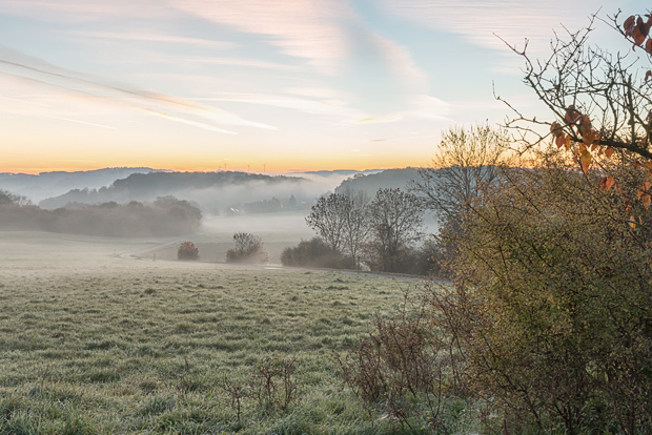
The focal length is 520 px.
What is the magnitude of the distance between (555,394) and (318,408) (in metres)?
2.70

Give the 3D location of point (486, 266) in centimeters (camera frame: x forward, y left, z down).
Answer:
(413, -130, 39)

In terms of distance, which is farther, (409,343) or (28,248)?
(28,248)

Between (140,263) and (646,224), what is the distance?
1378 inches

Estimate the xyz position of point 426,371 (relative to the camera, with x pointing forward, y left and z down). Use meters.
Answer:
(6.17, -1.19, 1.78)

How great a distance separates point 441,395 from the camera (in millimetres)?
6005

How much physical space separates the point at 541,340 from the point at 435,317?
1.90 metres

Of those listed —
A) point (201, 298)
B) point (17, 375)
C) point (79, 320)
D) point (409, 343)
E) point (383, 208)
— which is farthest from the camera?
point (383, 208)

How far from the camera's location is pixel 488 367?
4.27 meters

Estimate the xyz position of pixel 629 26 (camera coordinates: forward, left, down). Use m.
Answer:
(2.98, -1.90, -1.19)

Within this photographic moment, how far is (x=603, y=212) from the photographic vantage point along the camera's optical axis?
3.84 meters

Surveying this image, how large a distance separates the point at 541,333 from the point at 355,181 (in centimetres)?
4931

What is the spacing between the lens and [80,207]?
8361 centimetres

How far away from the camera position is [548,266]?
12.3ft

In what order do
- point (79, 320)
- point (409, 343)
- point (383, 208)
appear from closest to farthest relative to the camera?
point (409, 343) < point (79, 320) < point (383, 208)

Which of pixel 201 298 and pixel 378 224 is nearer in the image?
pixel 201 298

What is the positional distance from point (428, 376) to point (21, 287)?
17.3m

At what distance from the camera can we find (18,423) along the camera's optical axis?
18.3 ft

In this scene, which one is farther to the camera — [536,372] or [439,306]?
[439,306]

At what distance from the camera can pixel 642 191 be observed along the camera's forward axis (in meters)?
3.47

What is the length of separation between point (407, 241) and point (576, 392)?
2789 cm

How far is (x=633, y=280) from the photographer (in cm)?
350

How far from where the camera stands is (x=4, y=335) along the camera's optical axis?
37.6 feet
